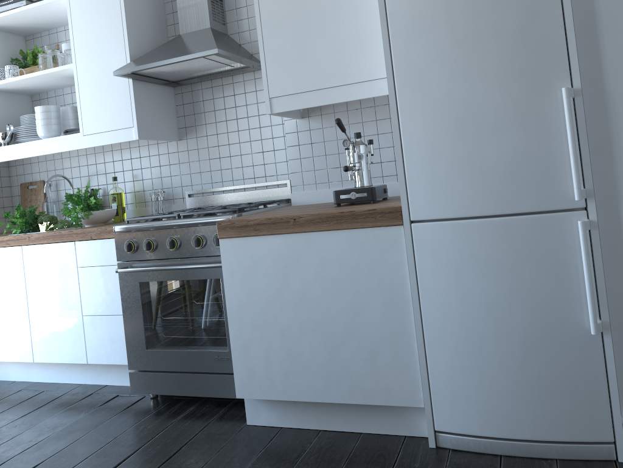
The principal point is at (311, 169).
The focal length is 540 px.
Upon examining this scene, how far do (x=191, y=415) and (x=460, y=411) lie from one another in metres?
1.24

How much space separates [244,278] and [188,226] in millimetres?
456

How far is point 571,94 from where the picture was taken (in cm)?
171

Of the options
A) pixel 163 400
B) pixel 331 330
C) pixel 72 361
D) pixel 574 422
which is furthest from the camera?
pixel 72 361

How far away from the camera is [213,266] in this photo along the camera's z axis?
7.83ft

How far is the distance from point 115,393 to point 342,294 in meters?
1.55

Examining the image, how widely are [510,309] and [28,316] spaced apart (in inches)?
105

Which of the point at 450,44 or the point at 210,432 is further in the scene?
the point at 210,432

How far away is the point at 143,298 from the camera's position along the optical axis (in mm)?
2608

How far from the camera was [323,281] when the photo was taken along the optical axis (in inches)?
81.5

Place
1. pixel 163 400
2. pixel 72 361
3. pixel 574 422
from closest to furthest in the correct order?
pixel 574 422
pixel 163 400
pixel 72 361

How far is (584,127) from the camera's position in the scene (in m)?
1.73

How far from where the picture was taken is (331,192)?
2.78 meters

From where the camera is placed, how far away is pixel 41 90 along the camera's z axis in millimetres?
3595

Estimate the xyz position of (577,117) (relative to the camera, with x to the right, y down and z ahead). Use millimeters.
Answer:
(862, -171, 1740)

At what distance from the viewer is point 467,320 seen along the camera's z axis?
6.09 feet

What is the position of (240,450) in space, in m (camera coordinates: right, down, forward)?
(-0.28, 1.08, 2.08)

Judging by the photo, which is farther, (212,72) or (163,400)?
(212,72)

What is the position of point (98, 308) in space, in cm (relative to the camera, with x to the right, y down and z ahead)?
(-115, 75, 290)

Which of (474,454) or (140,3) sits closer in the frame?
(474,454)

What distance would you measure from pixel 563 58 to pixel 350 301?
1127 millimetres

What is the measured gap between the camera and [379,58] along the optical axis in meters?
2.29

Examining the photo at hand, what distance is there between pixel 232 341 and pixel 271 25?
1402mm
